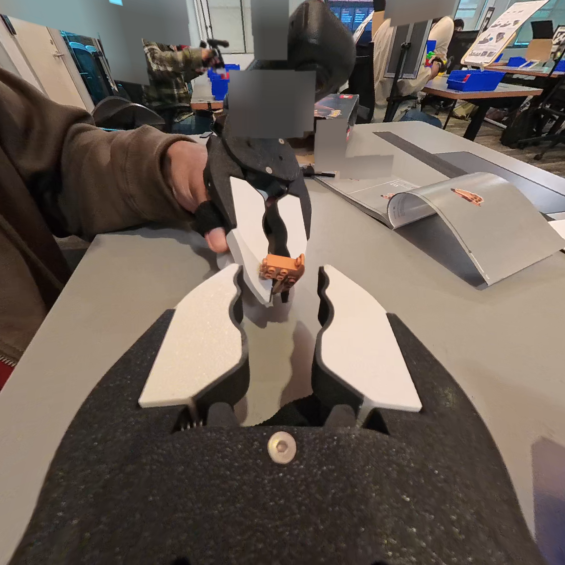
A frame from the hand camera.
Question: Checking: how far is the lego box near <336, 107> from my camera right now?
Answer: about 49.6 cm

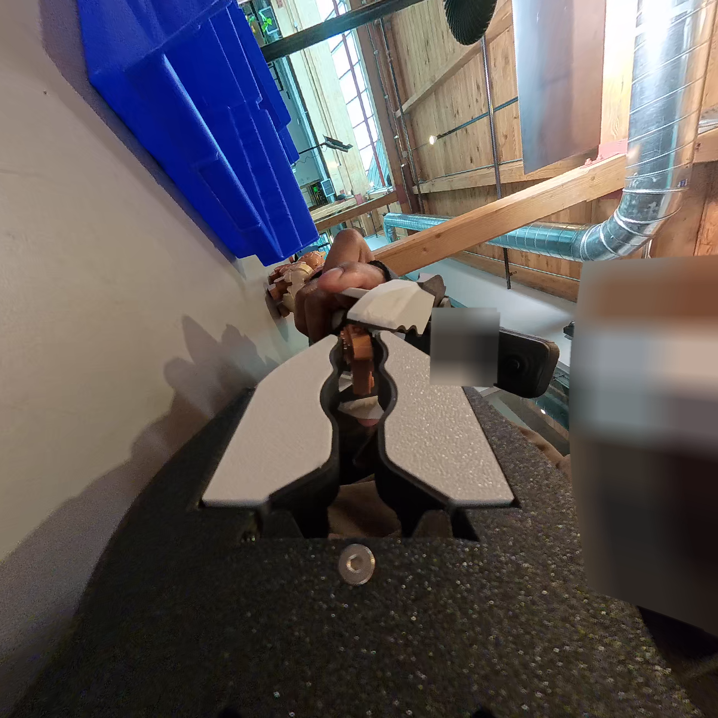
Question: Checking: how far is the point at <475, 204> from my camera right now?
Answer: about 443.5 cm

